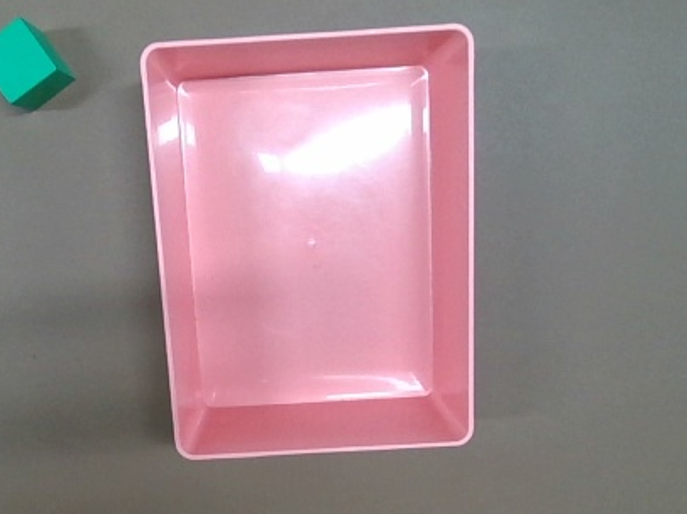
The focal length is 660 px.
(1) Could you tell me how far apart the green cube seen at 26,68 and the pink tray seen at 312,154 really are? Use a full sentence.
Solution: distance from the green cube seen at 26,68 to the pink tray seen at 312,154 is roughly 24.6 cm
(2) Would you mind estimating how wide the pink tray is? Use a full sentence.
Solution: To fit around the pink tray, the fingers should spread 24.6 cm.
(3) What distance is the pink tray from the camera at? Use a full sentence.
Solution: The pink tray appears at a camera distance of 58.0 cm.
